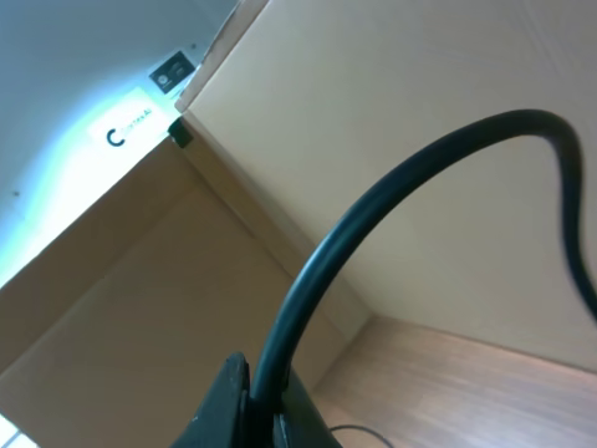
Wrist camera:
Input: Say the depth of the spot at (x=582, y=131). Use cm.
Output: The depth is 41cm.
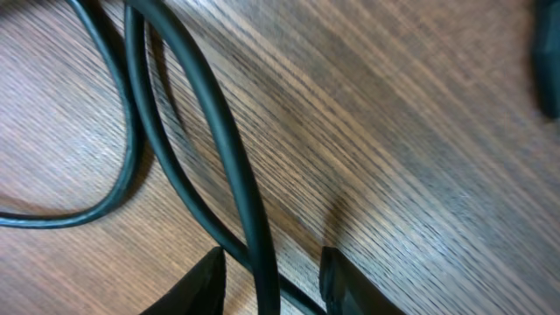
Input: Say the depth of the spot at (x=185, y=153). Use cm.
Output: The depth is 10cm.
